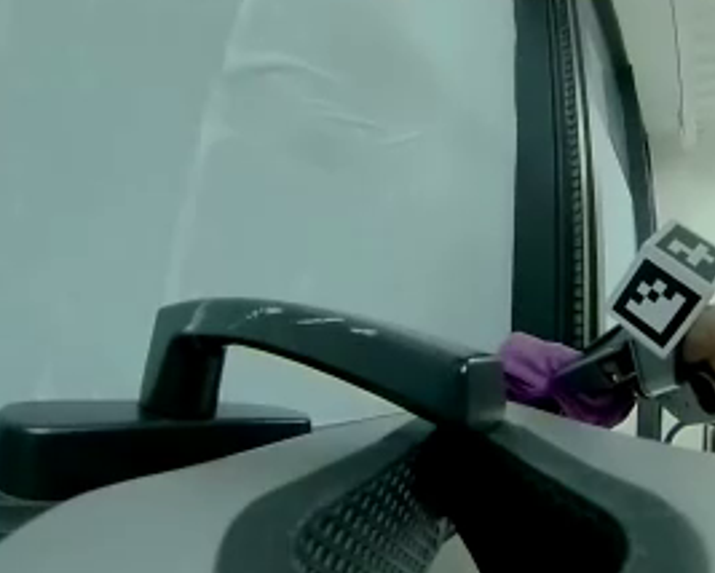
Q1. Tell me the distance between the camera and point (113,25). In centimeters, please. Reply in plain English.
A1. The picture puts point (113,25) at a depth of 15.1 cm.

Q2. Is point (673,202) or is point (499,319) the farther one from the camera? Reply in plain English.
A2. Comparing point (673,202) with point (499,319), the object at greater depth is point (673,202).

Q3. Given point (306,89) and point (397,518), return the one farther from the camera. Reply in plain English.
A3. Of point (306,89) and point (397,518), the one with the larger depth is point (306,89).

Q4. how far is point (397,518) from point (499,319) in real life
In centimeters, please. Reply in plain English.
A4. As the crow flies, point (499,319) to point (397,518) is 37.9 cm.

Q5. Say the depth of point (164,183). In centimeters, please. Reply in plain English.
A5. The distance between the camera and point (164,183) comes out to 17.8 cm.

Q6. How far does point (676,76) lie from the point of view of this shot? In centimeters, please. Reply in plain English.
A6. The camera is separated from point (676,76) by 179.0 cm.

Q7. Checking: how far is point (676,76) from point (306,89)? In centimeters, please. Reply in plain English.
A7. The segment joining point (676,76) and point (306,89) has a length of 277.8 cm.

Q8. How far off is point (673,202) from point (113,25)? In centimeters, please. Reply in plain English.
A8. In the real scene, point (113,25) and point (673,202) are separated by 357.5 cm, point to point.

